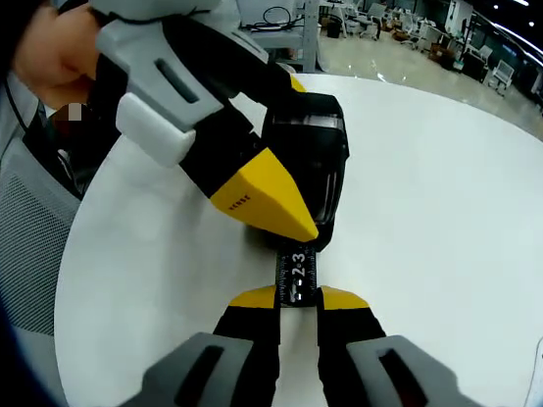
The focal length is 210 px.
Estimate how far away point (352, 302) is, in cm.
8.4
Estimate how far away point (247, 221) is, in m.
0.08
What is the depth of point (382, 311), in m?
0.12
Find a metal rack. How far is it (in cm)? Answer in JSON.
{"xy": [270, 42], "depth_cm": 62.2}
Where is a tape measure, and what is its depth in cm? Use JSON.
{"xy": [295, 256], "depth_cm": 11.9}
